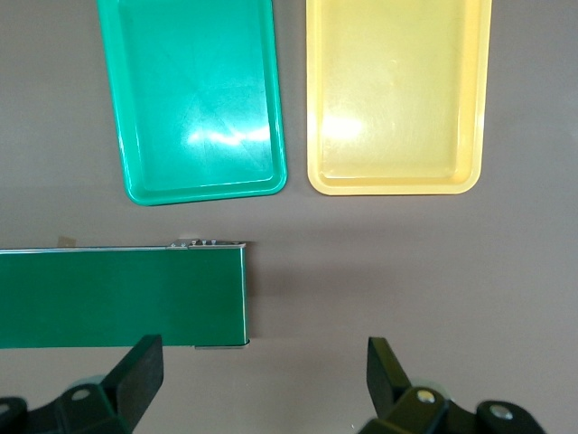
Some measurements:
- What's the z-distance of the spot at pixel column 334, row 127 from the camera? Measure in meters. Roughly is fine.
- Depth: 0.55 meters.
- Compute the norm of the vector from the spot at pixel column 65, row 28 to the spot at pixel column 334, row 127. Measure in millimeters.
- approx 440 millimeters
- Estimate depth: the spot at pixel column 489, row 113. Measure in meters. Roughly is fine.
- 0.54 meters from the camera.
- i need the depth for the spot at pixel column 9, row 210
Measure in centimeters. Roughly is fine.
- Estimated at 57 centimeters.
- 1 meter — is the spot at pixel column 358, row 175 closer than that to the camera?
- yes
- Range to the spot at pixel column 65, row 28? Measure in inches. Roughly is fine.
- Estimated at 21 inches.
